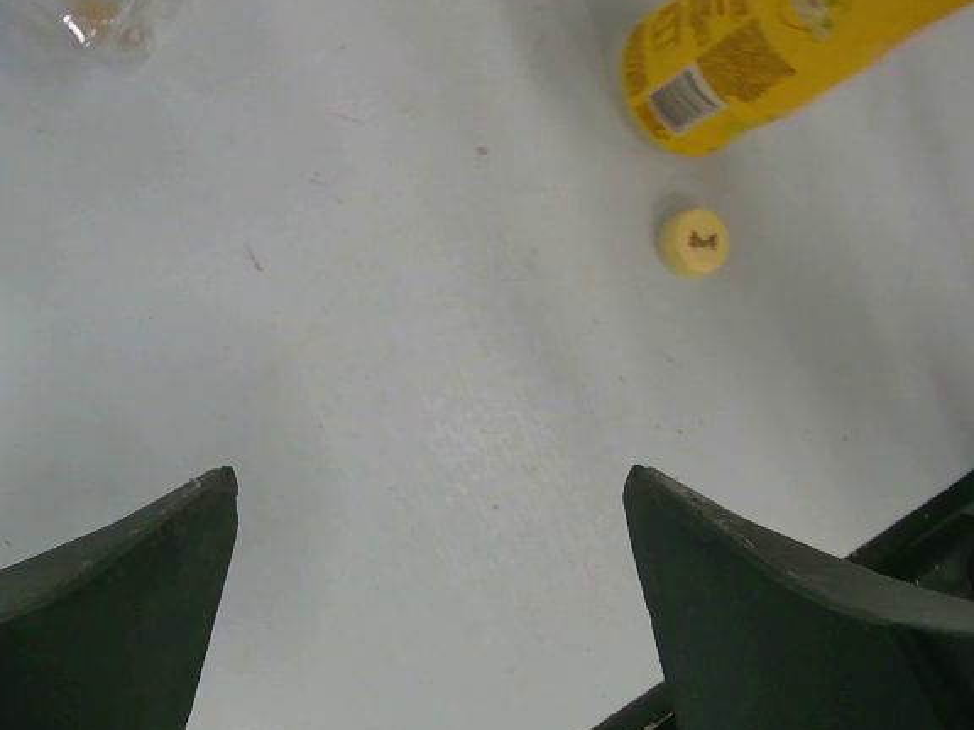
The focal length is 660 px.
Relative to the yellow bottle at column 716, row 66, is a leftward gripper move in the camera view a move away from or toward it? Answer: Away from.
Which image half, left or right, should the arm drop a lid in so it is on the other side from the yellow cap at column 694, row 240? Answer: Left.
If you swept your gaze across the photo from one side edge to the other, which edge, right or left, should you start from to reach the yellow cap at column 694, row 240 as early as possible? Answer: Right.
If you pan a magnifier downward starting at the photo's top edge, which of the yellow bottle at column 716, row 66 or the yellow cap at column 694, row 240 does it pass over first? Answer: The yellow bottle.
